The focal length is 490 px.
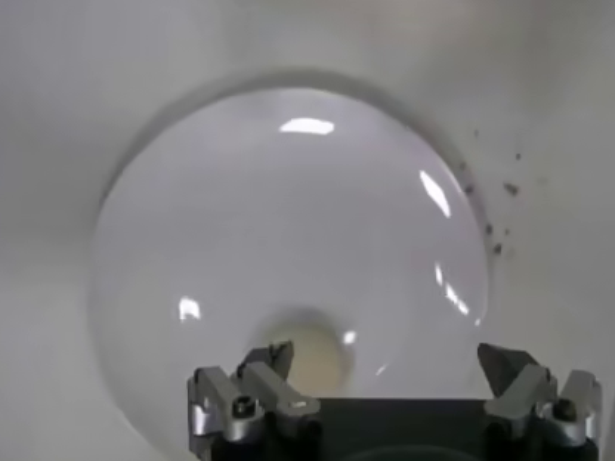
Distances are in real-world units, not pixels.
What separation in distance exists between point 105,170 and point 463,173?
292 mm

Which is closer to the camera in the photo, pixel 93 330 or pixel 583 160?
pixel 93 330

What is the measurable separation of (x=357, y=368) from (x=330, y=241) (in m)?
0.11

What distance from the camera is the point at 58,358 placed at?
0.40m

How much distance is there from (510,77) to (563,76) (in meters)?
0.05

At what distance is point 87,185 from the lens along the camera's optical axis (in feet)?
1.31

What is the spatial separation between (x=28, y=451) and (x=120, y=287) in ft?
0.49

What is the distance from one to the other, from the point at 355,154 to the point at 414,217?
0.07m

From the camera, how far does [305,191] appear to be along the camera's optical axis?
1.318 ft

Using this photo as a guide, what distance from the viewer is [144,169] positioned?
1.235 ft

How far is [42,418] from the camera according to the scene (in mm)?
401

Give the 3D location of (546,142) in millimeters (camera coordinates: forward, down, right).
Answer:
(422, -80, 216)

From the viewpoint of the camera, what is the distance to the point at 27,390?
1.309 ft

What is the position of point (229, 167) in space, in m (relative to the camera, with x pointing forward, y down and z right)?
(0.393, -0.049, -0.059)

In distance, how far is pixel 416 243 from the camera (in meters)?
0.41

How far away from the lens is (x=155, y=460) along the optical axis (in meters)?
0.41

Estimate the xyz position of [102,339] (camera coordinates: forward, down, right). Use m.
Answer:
(0.385, 0.082, -0.152)

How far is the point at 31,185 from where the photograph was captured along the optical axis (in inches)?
15.58

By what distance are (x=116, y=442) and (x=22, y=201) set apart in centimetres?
20.0

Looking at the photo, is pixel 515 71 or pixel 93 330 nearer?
pixel 93 330
